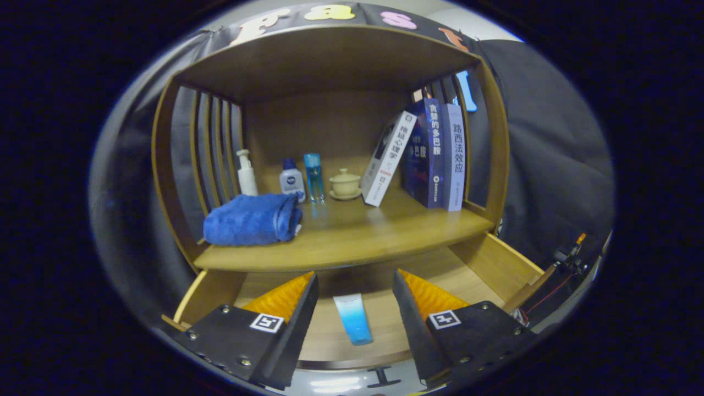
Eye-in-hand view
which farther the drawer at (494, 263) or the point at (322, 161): the point at (322, 161)
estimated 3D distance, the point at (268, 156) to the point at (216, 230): 321 millimeters
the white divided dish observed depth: no white divided dish in this image
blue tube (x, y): (352, 318)
